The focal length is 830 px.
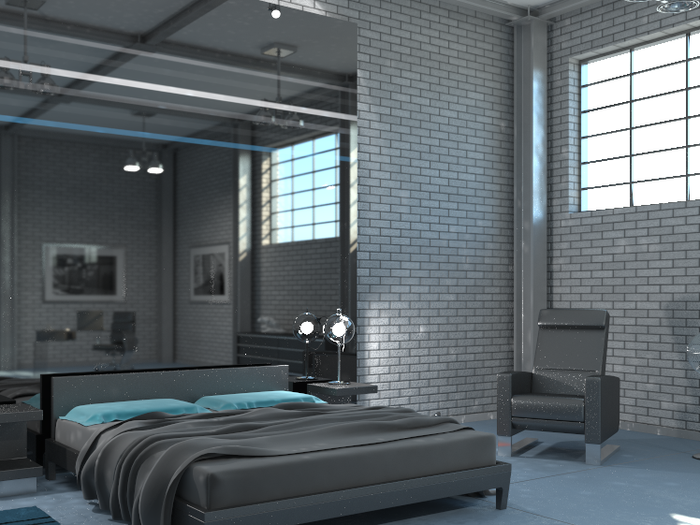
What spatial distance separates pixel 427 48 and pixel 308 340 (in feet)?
9.86

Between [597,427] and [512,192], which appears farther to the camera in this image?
[512,192]

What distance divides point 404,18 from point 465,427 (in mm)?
4270

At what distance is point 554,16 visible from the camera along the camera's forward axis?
8160mm

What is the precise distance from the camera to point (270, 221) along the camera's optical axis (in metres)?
6.51

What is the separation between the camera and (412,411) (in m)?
5.17

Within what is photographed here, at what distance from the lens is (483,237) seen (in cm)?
815

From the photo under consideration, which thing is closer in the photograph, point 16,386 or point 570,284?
point 16,386

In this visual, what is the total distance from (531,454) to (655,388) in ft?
5.53

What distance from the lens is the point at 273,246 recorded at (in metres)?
6.52

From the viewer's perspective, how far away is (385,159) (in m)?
7.43

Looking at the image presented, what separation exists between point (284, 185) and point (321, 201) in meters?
0.37

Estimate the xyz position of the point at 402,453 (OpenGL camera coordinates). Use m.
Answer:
(0.27, -0.98, -4.24)

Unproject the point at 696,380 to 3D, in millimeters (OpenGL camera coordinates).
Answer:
(2887, -987, -7048)

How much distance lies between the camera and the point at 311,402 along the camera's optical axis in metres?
5.30

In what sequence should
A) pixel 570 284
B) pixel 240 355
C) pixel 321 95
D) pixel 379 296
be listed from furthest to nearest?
pixel 570 284 > pixel 379 296 > pixel 321 95 > pixel 240 355

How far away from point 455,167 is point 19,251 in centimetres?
418

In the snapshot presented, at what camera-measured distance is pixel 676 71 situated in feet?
24.7

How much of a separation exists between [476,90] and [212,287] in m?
3.52

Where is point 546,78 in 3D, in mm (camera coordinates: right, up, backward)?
(1943, 1820, -8417)

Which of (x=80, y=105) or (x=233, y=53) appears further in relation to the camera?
(x=233, y=53)

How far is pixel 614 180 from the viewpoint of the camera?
799cm

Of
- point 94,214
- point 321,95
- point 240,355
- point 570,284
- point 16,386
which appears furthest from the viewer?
point 570,284
